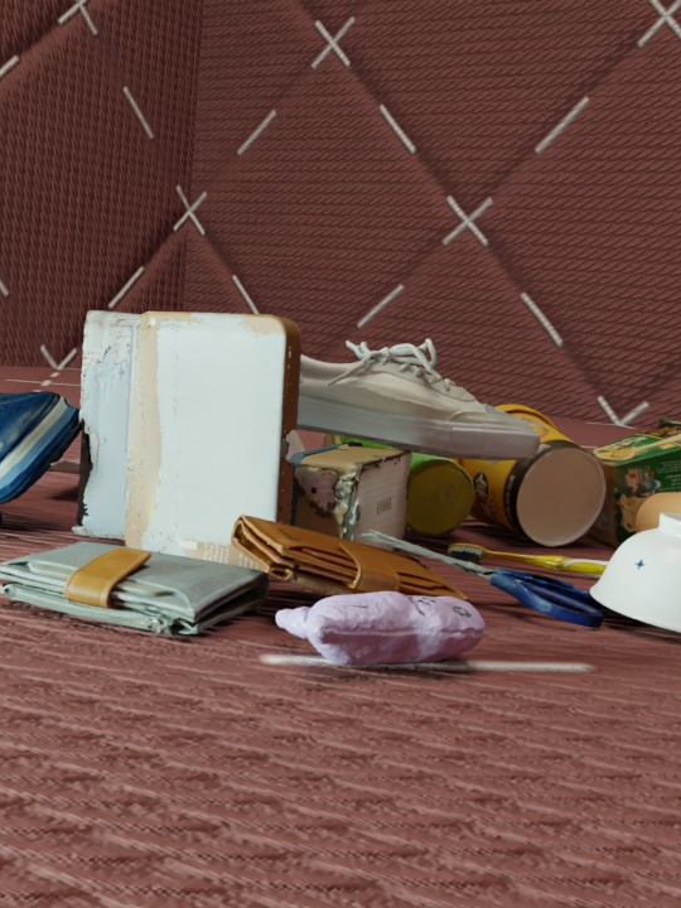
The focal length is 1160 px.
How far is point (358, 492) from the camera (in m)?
0.866
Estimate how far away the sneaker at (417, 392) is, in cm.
96.5
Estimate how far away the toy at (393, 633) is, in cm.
61.8
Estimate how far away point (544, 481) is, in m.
1.007
